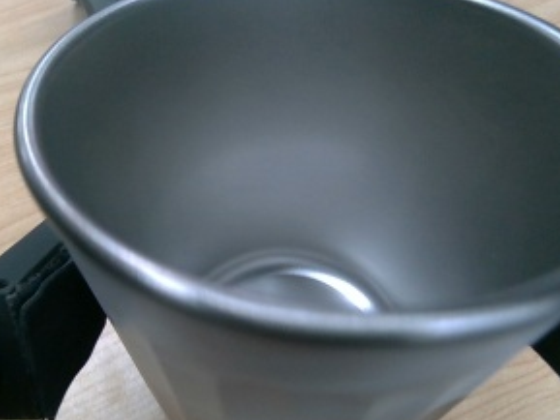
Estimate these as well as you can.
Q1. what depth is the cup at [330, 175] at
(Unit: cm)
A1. 11 cm

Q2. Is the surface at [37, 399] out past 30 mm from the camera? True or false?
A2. True

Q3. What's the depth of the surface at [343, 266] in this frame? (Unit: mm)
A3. 124 mm

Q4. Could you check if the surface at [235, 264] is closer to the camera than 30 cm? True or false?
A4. True

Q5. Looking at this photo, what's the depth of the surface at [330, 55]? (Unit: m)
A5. 0.10 m

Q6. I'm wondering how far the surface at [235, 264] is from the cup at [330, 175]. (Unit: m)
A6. 0.04 m

